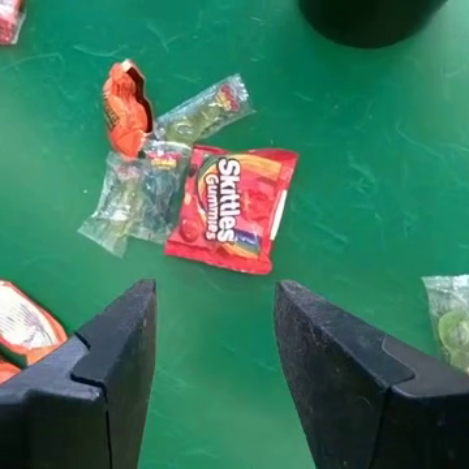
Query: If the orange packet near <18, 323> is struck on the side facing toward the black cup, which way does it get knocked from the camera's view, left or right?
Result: left
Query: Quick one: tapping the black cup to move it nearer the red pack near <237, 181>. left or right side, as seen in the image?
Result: right
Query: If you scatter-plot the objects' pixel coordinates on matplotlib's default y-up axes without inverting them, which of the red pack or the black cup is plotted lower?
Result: the black cup
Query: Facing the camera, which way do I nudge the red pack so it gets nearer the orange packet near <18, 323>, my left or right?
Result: right
